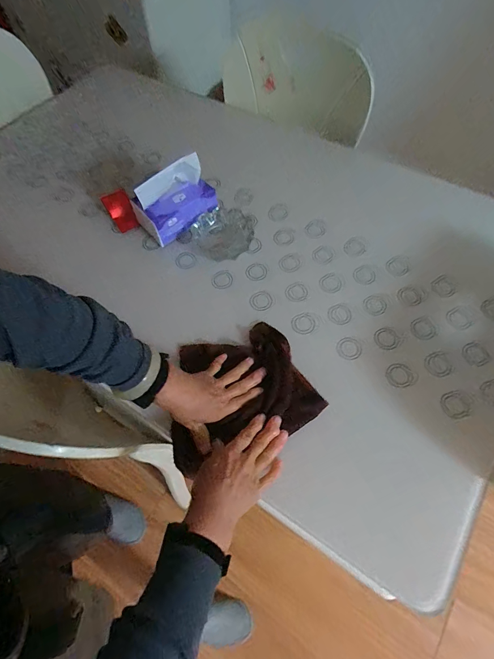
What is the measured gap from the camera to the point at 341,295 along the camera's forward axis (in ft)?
2.24

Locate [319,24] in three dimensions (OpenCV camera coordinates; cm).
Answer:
(19.2, -80.7, 91.1)

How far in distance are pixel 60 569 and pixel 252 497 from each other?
0.823 ft

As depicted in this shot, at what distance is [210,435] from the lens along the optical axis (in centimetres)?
54.6

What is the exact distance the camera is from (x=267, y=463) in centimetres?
51.7

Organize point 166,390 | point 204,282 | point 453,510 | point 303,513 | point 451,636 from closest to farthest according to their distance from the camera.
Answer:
1. point 166,390
2. point 453,510
3. point 303,513
4. point 204,282
5. point 451,636

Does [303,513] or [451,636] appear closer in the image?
[303,513]

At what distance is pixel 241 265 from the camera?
2.381 feet

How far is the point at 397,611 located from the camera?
99.5 centimetres

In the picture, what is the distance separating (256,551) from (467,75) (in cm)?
153.7

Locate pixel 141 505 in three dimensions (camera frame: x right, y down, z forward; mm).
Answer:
(-355, 595, 1166)

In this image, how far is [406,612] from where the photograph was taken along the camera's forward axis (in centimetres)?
99.6

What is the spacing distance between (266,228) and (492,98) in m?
0.89

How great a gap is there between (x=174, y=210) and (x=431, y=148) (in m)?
0.98

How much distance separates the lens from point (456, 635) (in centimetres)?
98.0

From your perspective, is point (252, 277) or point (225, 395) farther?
point (252, 277)

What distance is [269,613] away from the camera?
1.00m

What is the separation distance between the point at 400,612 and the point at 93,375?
3.763 feet

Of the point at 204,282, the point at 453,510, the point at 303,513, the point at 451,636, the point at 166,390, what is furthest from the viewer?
the point at 451,636

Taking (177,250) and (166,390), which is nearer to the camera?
(166,390)

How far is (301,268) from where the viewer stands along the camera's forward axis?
2.362 feet

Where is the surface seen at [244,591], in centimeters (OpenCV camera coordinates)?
(-0.8, 78.4, 103.1)

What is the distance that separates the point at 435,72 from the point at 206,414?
1.18 m
